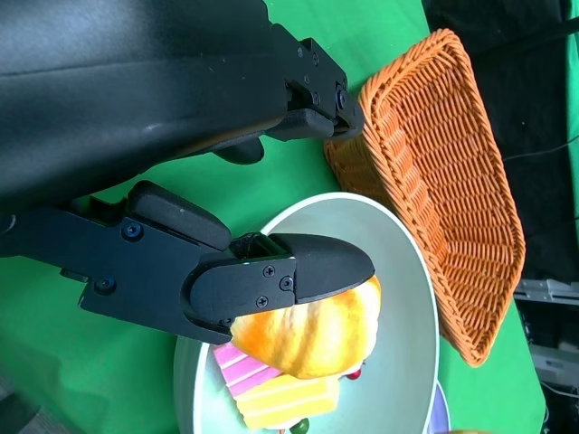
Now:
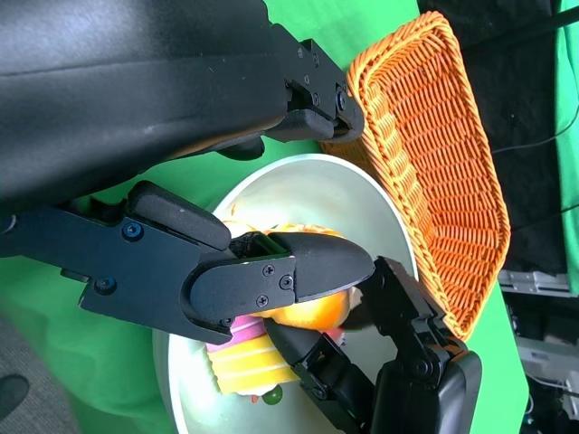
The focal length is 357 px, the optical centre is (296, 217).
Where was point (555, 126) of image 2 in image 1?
[567, 132]
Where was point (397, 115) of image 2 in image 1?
[407, 131]
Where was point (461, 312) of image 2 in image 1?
[477, 333]
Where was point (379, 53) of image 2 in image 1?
[391, 76]
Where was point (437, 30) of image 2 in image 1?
[448, 47]
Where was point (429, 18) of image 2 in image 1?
[440, 36]
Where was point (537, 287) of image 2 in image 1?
[551, 295]
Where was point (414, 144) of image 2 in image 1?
[425, 160]
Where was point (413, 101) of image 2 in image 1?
[424, 117]
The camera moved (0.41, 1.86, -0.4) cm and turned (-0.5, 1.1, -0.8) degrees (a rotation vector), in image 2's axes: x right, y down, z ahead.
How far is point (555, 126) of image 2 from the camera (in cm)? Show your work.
In image 1: (567, 132)
Lens distortion: small
With the camera's turn undone = (567, 132) rotated by (0.5, -1.1, 0.8) degrees = (558, 134)
Parallax in y = 134 - 126 = 8 px, too small to triangulate
Depth by eye ≈ 71.7 cm
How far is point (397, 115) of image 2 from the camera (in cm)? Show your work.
In image 1: (407, 131)
Lens distortion: small
With the camera's turn undone = (407, 131) rotated by (0.5, -1.1, 0.8) degrees = (401, 130)
Parallax in y = 130 - 115 = 15 px
Pixels from centre = 130 - 217 = -87 px
Depth = (focal length · move down - pixels from centre · move ahead) / parallax = (357 · 1.86 - (-87) · (-0.4)) / 15 = (664.02 - 34.8) / 15 = 629.22 / 15 = 41.9 cm
